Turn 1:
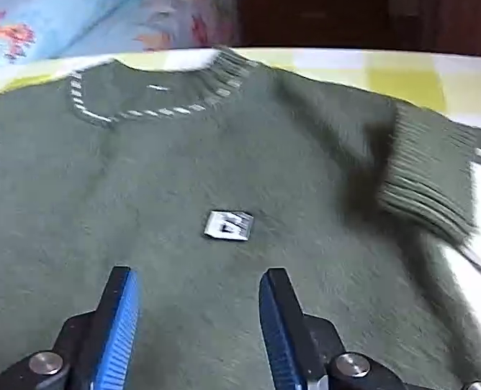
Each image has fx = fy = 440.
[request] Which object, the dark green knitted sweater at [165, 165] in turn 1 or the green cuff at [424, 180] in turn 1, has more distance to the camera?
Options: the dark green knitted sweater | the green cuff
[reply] the dark green knitted sweater
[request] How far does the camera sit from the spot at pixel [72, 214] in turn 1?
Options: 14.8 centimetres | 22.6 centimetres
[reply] 22.6 centimetres
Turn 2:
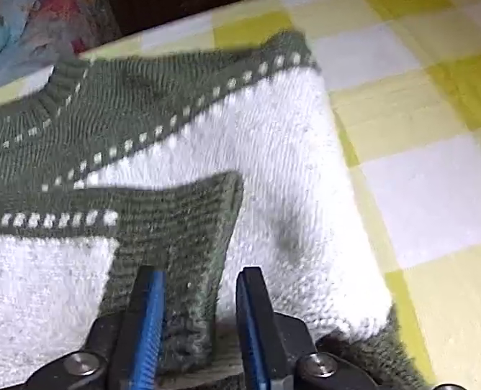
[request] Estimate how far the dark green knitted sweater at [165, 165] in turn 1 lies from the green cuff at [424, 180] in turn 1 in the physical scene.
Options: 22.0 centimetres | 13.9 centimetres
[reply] 13.9 centimetres
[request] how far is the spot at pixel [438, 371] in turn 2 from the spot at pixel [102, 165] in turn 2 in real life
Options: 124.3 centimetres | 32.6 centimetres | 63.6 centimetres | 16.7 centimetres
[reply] 16.7 centimetres
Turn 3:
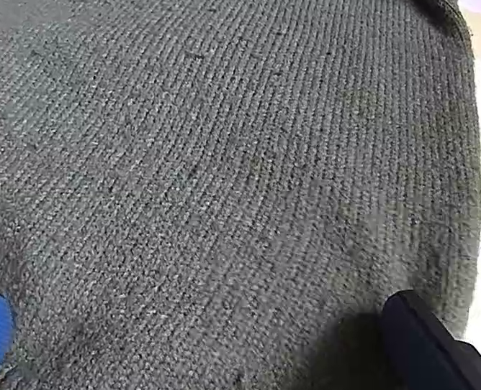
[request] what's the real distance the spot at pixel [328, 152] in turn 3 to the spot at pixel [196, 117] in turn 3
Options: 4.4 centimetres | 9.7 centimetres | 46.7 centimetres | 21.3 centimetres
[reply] 4.4 centimetres
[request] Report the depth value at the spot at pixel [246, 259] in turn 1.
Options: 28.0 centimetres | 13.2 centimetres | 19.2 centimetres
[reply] 19.2 centimetres
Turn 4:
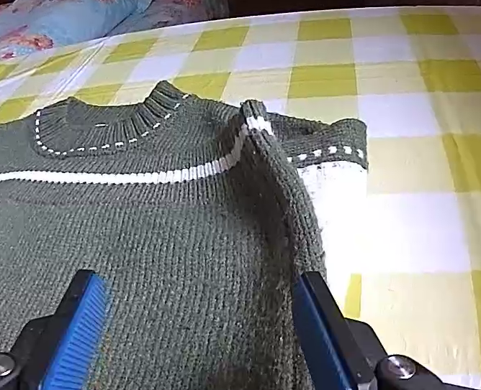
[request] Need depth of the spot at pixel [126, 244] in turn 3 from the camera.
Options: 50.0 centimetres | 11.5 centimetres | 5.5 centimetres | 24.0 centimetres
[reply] 11.5 centimetres
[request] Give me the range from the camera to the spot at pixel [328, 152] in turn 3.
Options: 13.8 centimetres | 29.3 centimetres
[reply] 13.8 centimetres
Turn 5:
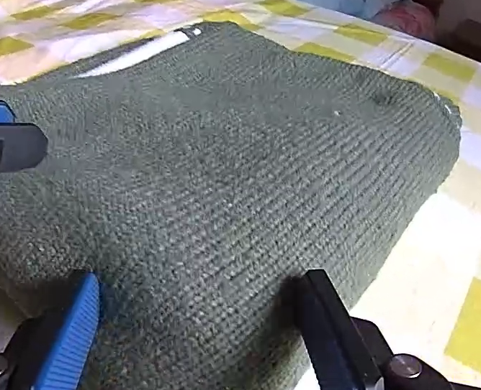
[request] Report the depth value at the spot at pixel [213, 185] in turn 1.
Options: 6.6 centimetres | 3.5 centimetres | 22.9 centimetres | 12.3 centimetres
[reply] 22.9 centimetres
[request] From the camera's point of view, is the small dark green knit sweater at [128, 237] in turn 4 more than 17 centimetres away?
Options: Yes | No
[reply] Yes
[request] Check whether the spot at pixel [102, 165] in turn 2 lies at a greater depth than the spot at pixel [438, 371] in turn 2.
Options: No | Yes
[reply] Yes
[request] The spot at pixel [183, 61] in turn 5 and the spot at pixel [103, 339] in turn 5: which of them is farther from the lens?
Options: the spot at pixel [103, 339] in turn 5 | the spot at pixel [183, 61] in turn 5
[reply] the spot at pixel [183, 61] in turn 5
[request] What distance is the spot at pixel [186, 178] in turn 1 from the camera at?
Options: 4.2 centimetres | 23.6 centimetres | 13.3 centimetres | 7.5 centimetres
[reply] 23.6 centimetres
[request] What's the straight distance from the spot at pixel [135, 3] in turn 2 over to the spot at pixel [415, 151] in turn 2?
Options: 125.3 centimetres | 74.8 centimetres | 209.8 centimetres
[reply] 125.3 centimetres
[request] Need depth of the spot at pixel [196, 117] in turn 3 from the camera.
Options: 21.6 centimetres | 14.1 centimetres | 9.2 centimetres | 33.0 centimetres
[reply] 14.1 centimetres
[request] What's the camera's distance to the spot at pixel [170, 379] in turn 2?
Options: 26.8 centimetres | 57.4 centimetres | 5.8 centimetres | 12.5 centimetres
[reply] 12.5 centimetres
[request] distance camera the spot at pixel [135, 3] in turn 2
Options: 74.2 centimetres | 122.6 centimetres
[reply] 122.6 centimetres
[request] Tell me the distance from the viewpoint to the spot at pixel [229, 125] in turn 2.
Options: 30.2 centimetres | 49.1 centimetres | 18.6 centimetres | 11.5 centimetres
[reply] 18.6 centimetres
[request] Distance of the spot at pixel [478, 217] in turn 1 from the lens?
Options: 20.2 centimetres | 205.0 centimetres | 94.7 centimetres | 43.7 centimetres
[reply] 20.2 centimetres
